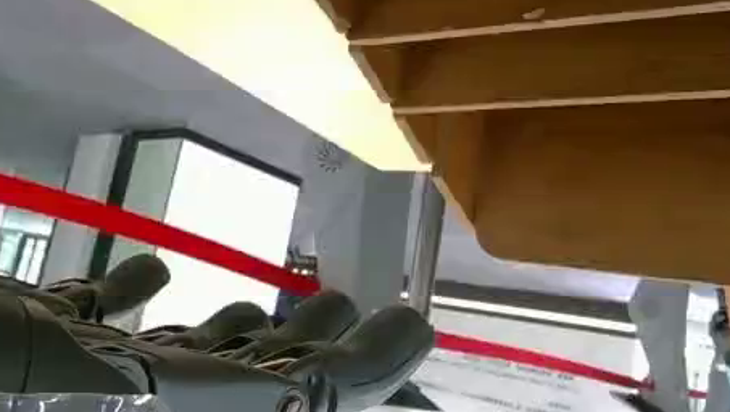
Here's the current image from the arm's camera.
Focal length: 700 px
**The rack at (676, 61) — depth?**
0.167 m.

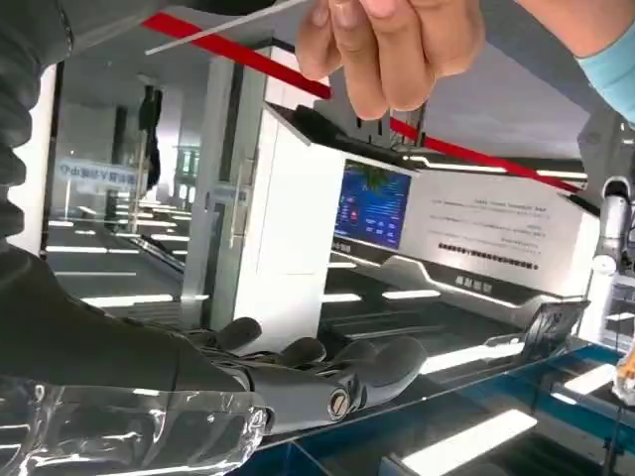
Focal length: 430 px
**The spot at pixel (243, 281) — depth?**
3.396 m.

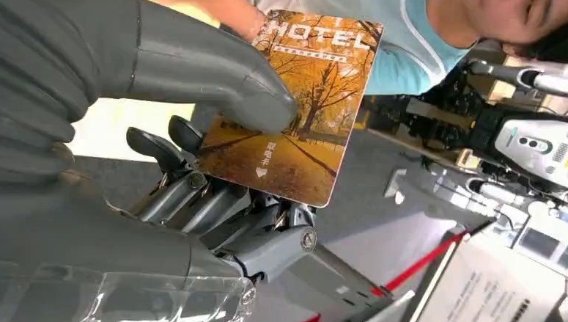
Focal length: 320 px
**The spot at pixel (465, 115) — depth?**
1.834 m.

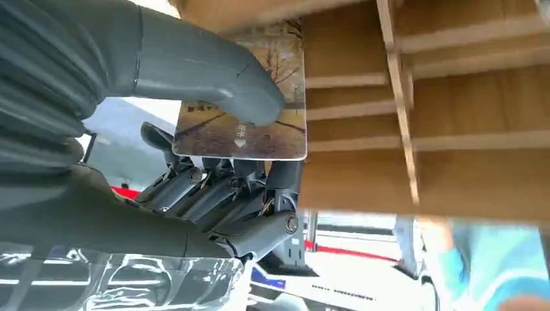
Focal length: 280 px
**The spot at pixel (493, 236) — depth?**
0.707 m.

